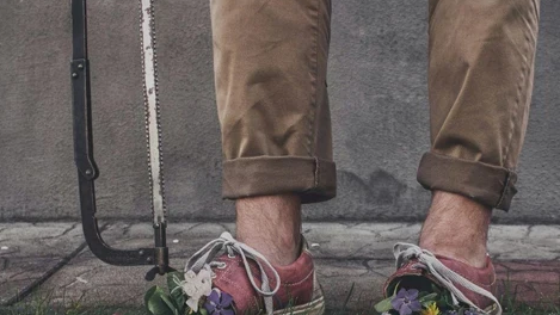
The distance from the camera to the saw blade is 49 inches.
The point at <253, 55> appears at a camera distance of 46 inches.
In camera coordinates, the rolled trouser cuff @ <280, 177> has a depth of 46 inches.
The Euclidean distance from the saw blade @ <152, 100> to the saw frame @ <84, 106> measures 4 inches.
